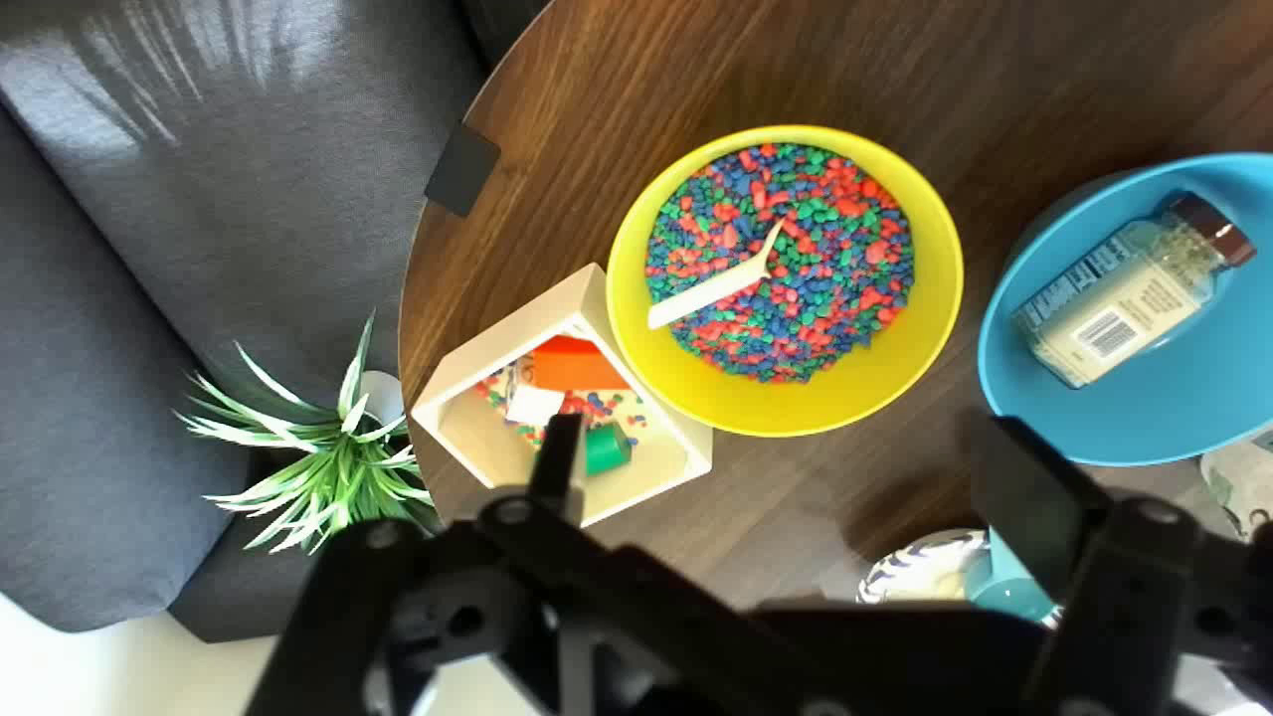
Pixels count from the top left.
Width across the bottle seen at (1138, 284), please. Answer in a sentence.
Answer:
From the image, the width of the bottle seen at (1138, 284) is estimated at 5.6 centimetres.
